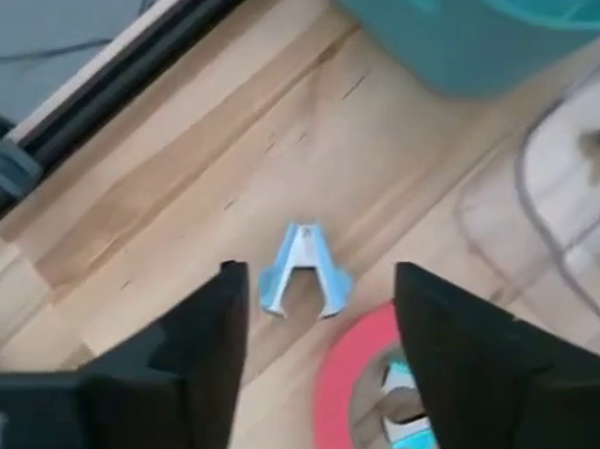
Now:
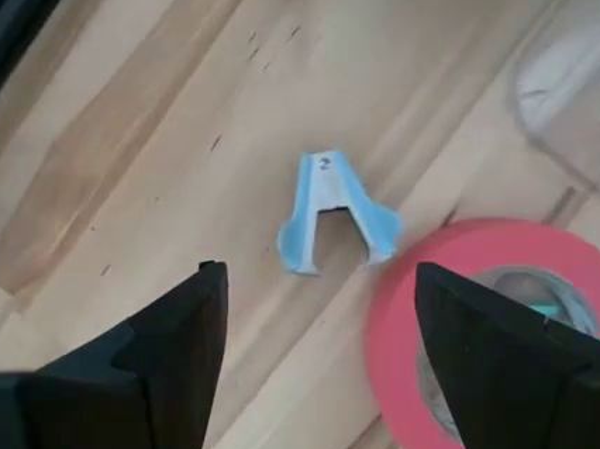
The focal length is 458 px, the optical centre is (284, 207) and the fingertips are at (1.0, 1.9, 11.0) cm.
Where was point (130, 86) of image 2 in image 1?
[179, 153]
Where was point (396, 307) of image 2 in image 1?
[339, 355]
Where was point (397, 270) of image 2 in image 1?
[345, 329]
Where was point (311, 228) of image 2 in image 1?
[285, 278]
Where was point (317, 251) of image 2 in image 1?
[288, 297]
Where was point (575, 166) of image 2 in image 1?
[504, 273]
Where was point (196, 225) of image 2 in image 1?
[202, 261]
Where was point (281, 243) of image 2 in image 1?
[260, 284]
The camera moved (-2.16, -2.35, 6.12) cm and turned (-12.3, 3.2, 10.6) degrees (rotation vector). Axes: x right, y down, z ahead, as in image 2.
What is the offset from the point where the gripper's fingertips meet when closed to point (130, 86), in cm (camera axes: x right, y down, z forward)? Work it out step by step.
Match in image 1: (179, 153)
Lens distortion: small
Corrected for the turn = (179, 153) rotated by (12.3, -3.2, -10.6) degrees = (128, 73)
Parallax in y = 73 − 86 = -13 px
Pixels from centre = 73 − 207 = -134 px
Depth = (focal length × move down − pixels from centre × move ahead) ÷ parallax = (458 × (-2.35) − (-134) × 6.12) ÷ (-13) = (-1076.3 − (-820.08)) ÷ (-13) = -256.22 ÷ (-13) = 19.7 cm
Right of the camera = (x − centre x) × depth ÷ focal length = (130 − 284) × 19.7 ÷ 458 = -6.6 cm
Down from the camera = (y − centre y) × depth ÷ focal length = (86 − 207) × 19.7 ÷ 458 = -5.2 cm
Offset = (right, down, depth) − fingertips = (-6.6, -5.2, 19.7) − (1.0, 1.9, 11.0) = (-7.6, -7.1, 8.7) cm
Is that point where the fingertips would close? no
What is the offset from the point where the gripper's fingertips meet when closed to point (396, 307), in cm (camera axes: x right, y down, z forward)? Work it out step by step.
Match in image 1: (339, 355)
Lens distortion: small
Corrected for the turn = (339, 355) rotated by (12.3, -3.2, -10.6) degrees = (328, 242)
Parallax in x = 328 − 396 = -68 px
Pixels from centre = 328 − 284 = 44 px
Depth = (focal length × move right − pixels from centre × move ahead) ÷ parallax = (458 × (-2.16) − 44 × 6.12) ÷ (-68) = (-989.28 − 269.28) ÷ (-68) = -1258.56 ÷ (-68) = 18.5 cm
Right of the camera = (x − centre x) × depth ÷ focal length = (396 − 284) × 18.5 ÷ 458 = 4.5 cm
Down from the camera = (y − centre y) × depth ÷ focal length = (307 − 207) × 18.5 ÷ 458 = 4.0 cm
Offset = (right, down, depth) − fingertips = (4.5, 4.0, 18.5) − (1.0, 1.9, 11.0) = (3.5, 2.1, 7.5) cm
Is that point where the fingertips would close? no
